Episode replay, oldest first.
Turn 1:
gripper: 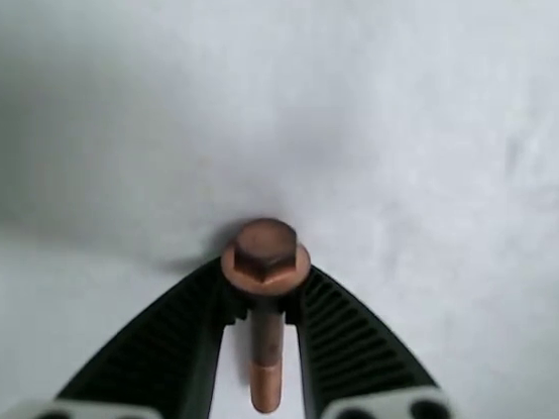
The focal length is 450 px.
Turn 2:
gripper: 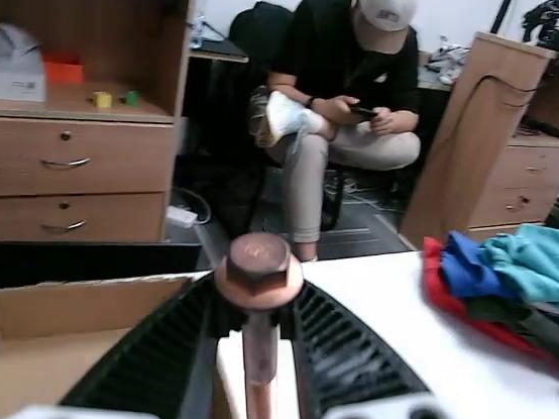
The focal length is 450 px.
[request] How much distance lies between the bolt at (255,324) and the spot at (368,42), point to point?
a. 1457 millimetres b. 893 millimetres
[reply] a
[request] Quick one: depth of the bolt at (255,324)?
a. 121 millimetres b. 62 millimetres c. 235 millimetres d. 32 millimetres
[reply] a
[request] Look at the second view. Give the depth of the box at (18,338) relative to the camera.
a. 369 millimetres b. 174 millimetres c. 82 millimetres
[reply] a
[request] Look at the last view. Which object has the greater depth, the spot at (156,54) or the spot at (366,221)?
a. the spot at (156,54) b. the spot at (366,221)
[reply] b
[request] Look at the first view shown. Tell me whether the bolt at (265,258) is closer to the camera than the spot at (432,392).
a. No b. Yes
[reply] a
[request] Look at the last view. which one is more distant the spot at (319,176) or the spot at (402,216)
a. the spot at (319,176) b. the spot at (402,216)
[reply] b
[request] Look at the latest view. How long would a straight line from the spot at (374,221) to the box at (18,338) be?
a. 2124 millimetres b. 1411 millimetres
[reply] a
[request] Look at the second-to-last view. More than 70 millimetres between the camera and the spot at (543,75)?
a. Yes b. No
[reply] a
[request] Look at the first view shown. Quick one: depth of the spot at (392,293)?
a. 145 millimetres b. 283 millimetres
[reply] a
